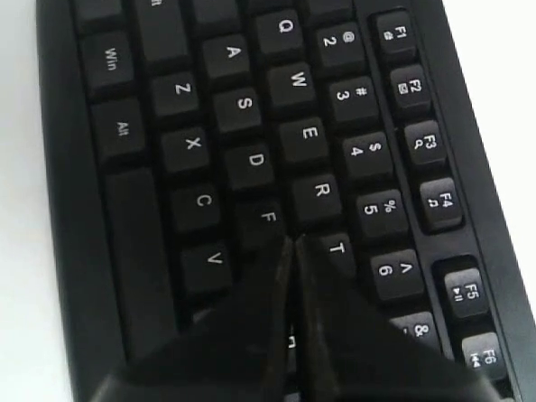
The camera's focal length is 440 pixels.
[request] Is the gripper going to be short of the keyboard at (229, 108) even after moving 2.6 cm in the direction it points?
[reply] yes
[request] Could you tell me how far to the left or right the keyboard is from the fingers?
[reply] left: 2.0 cm
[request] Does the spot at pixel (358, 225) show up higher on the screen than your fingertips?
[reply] yes
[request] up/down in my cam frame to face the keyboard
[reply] up
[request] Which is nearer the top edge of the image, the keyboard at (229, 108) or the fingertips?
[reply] the keyboard at (229, 108)
